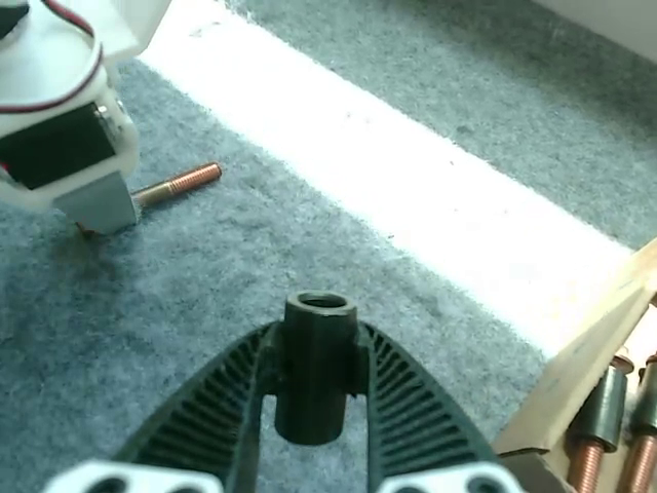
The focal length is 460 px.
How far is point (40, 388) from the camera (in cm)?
19.1
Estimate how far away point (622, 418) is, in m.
0.20
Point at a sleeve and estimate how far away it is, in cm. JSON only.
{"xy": [315, 359], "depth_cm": 12.1}
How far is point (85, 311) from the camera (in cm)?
20.9
